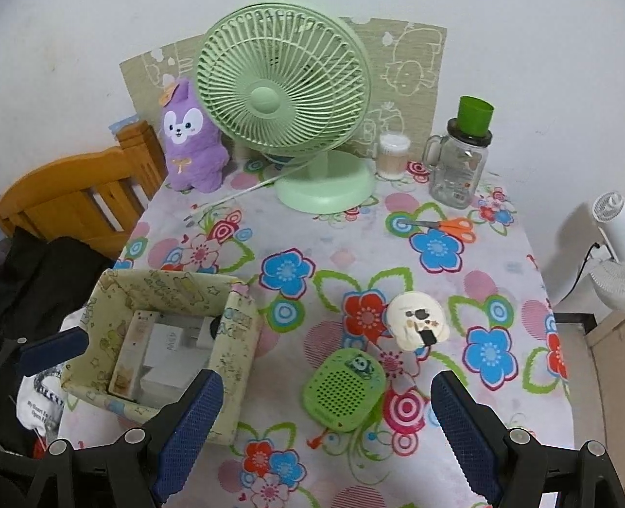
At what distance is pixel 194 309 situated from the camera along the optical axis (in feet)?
1.091

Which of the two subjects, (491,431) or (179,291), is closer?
(491,431)

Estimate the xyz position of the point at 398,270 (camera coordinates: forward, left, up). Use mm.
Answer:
(394, -116, -20)

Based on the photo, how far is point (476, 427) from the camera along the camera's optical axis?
0.067 metres

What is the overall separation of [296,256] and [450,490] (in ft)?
1.163

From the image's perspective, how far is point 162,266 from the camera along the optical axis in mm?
435

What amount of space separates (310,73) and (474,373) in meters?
0.371

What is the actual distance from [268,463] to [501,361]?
29.5 centimetres

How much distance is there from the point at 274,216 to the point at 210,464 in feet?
1.205

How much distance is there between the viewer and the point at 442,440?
0.811 ft

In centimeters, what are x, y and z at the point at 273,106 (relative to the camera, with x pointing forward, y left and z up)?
(29.9, 4.3, 16.3)

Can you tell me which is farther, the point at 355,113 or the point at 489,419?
the point at 355,113

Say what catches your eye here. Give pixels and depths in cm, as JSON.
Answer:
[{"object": "white round compact", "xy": [419, 326], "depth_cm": 32.9}, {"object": "green speaker", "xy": [345, 389], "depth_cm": 29.2}]

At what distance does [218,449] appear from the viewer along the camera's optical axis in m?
0.260

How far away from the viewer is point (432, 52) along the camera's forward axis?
391mm

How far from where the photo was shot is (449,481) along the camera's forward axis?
216mm

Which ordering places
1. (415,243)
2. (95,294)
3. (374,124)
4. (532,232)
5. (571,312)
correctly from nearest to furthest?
(95,294) → (415,243) → (374,124) → (532,232) → (571,312)

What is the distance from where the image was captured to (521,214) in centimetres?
61.3
